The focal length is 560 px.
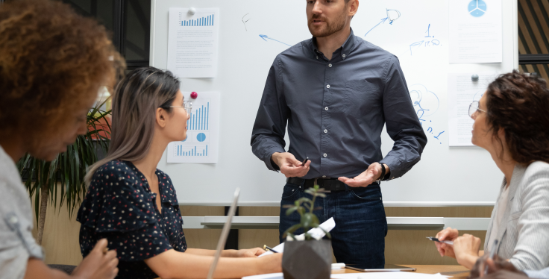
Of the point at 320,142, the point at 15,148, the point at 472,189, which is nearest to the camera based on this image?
the point at 15,148

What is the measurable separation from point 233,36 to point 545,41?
79.9 inches

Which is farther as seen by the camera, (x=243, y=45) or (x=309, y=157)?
(x=243, y=45)

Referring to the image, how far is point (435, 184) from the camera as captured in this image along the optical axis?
3.07 metres

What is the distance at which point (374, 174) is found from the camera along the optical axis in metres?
2.33

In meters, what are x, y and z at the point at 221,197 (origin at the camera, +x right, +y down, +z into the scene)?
(-0.30, 0.33, 3.22)

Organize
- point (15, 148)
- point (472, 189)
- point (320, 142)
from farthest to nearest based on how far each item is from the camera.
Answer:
point (472, 189) → point (320, 142) → point (15, 148)

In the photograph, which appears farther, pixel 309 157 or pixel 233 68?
pixel 233 68

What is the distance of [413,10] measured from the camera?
124 inches

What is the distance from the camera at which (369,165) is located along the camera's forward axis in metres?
2.54

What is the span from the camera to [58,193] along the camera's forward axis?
3.88 meters

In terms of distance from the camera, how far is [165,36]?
3.36 metres

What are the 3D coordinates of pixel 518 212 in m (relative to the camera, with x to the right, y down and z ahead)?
(0.73, 0.22, 1.62)

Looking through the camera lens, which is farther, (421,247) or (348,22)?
(421,247)

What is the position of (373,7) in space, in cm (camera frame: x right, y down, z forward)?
(57, -77, 320)

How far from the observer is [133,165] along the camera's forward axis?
192 centimetres

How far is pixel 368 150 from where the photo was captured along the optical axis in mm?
2583

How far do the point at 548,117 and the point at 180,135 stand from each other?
1.29 metres

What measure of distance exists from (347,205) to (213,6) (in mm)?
1555

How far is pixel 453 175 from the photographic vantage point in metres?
3.05

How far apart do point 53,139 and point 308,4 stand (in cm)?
174

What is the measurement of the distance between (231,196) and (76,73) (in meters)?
2.10

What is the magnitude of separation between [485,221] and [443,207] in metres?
0.35
